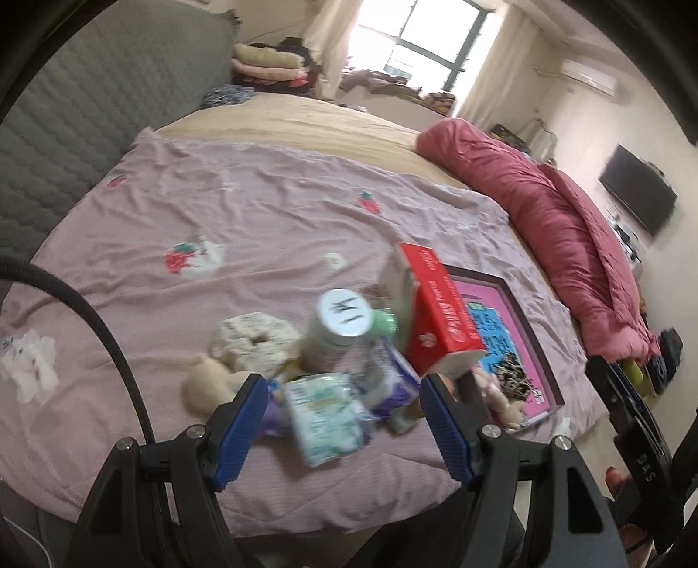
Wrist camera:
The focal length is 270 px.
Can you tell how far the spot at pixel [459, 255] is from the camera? about 571 mm
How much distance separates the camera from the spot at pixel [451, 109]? about 2295 mm
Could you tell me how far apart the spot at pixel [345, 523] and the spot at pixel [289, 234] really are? about 423 mm
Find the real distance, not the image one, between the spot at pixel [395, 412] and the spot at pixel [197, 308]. about 253 mm
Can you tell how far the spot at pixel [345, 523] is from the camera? about 221 mm
